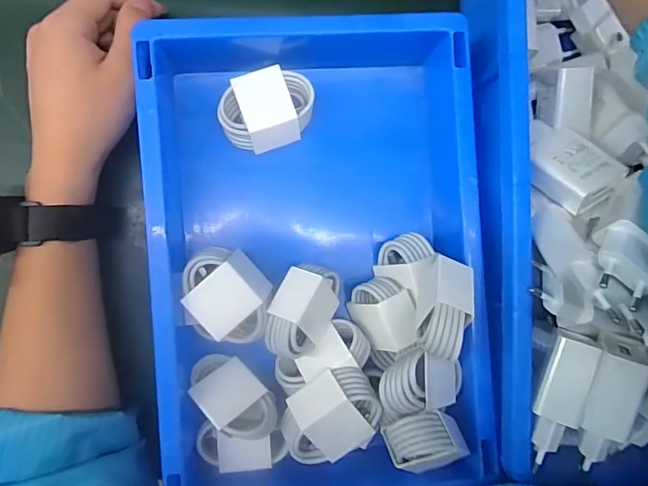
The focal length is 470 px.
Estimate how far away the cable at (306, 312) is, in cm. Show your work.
Edge pixels: (299, 266), (299, 357)
Real size ≈ 6.1 cm
Size in the image = 357 − 266 = 91 px
Distance from the camera = focal length × real size / size in the image = 470 × 6.1 / 91 = 31.5 cm
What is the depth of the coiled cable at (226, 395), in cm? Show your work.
Edge pixels: (202, 358), (270, 431)
Real size ≈ 6.6 cm
Size in the image = √((270 − 202)² + (431 − 358)²) = 100 px
Distance from the camera = focal length × real size / size in the image = 470 × 6.6 / 100 = 31.0 cm
